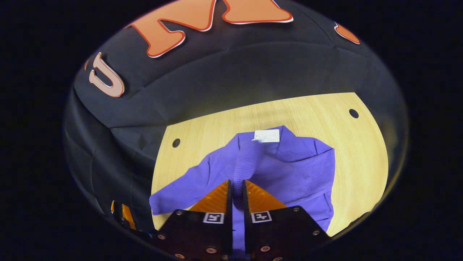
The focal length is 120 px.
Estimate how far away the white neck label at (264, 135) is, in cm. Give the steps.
Physical size ~ 8.5 cm
Opposite edges: (254, 136), (279, 135)
Size in the image = sqrt((279 - 254)**2 + (136 - 135)**2) = 25 px
Distance = focal length * physical size / size in the image = 120 * 8.5 / 25 = 40.8 cm
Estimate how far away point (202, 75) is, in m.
0.30
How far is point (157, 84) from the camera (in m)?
0.30
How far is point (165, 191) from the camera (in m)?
0.38
